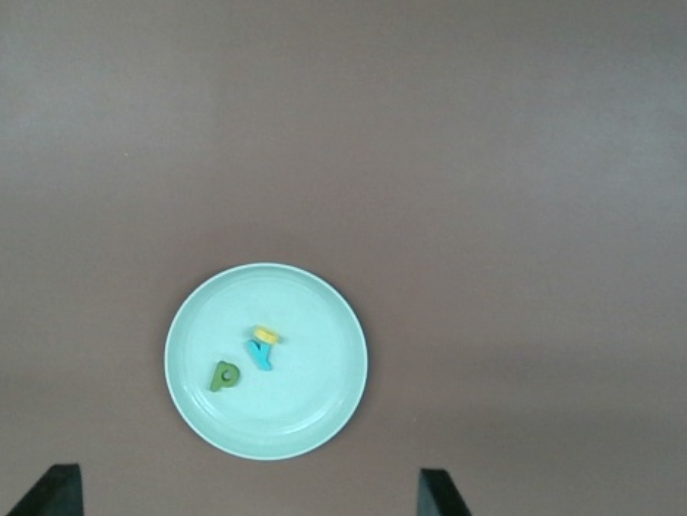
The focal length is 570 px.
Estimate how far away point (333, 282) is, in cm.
56.9
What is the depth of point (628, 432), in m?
0.58
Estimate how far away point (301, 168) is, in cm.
55.6
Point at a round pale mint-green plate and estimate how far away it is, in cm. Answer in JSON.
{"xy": [280, 412], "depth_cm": 58.4}
